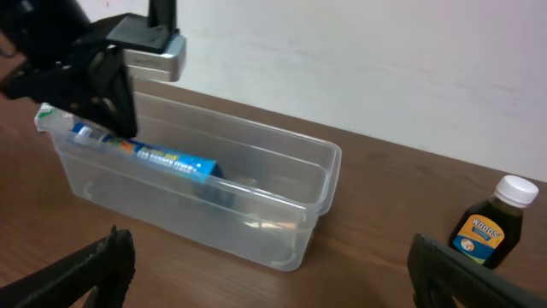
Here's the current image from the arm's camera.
(1) Sideways move to line up with the container near (248,213), please. Report lengths in cm.
Solution: 2 centimeters left.
(2) What distance is the white cap from the robot's fingertips in cm?
Solution: 29 centimeters.
(3) In the direction the gripper is pointing, how far off is the container near (248,213) in cm?
Solution: 12 centimeters.
